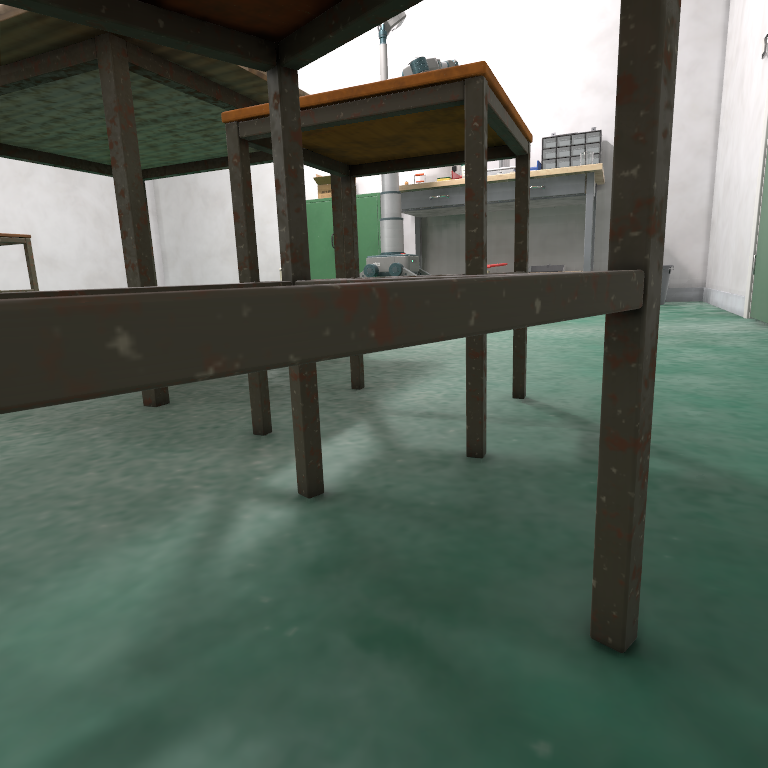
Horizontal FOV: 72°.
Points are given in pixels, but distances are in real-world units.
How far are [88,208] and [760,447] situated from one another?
5.521 metres

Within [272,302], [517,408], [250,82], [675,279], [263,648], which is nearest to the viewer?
[272,302]

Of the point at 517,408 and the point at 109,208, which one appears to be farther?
the point at 109,208

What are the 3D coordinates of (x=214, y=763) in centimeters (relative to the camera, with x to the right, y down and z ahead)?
(-9.5, 21.2, 29.3)

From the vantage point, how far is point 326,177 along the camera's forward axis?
4362 millimetres

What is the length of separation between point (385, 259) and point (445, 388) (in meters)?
2.459

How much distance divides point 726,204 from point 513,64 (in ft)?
6.174

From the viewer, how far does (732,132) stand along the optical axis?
3.097 m

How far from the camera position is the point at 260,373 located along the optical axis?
2.906 ft

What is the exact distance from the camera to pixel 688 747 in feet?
0.959

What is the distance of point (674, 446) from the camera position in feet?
2.551

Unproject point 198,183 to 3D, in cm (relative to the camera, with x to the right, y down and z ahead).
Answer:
(-187.0, -202.1, 528.4)

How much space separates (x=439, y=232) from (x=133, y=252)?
11.877ft

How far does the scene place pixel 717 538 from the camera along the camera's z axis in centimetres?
51.3

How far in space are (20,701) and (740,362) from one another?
1627 mm

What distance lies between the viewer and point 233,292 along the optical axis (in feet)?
0.451

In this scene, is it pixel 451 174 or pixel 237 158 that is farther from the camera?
pixel 451 174

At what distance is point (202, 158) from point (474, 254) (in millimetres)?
1725

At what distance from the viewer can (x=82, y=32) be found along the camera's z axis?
994 mm

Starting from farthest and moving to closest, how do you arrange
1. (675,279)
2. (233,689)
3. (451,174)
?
(451,174) > (675,279) > (233,689)

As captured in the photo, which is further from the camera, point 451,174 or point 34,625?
point 451,174

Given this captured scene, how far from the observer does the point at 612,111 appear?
375.0 cm

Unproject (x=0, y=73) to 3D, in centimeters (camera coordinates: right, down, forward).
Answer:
(-82.7, -67.0, 113.0)
